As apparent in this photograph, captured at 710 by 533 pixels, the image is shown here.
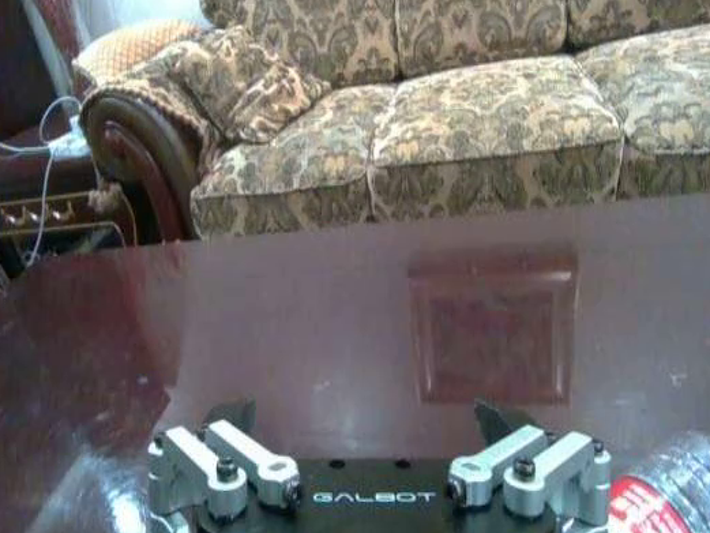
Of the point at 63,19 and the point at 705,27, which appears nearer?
the point at 705,27

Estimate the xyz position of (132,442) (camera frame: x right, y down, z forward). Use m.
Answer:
(-0.253, 0.150, 0.493)

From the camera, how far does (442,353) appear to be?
51.2 cm

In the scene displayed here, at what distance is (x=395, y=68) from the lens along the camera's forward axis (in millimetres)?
1555

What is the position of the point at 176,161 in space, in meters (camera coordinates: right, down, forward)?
(-0.527, -0.232, 1.282)

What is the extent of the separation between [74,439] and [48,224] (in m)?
1.34

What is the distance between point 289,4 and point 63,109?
155.7 centimetres

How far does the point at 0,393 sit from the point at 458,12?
142.5cm

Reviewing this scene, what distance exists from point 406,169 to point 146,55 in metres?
1.18

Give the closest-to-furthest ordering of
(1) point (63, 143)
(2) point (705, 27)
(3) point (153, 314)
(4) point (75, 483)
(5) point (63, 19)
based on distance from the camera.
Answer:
(4) point (75, 483)
(3) point (153, 314)
(2) point (705, 27)
(1) point (63, 143)
(5) point (63, 19)

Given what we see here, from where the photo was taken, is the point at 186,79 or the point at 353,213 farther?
the point at 186,79

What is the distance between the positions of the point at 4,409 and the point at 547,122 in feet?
3.55

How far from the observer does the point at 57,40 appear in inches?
79.14

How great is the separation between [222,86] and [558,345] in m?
1.17

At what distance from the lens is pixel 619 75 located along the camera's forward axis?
3.844ft

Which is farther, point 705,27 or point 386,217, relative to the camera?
point 705,27

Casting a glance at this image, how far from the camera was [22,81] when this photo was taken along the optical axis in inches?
85.39

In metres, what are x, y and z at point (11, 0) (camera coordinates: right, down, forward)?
(-1.714, -0.995, 2.119)

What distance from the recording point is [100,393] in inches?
22.29

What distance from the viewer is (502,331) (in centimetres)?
51.8

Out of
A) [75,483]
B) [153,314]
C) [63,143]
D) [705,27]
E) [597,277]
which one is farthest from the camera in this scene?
[63,143]

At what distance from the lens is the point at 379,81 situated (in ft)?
5.15

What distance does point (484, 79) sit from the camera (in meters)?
1.31
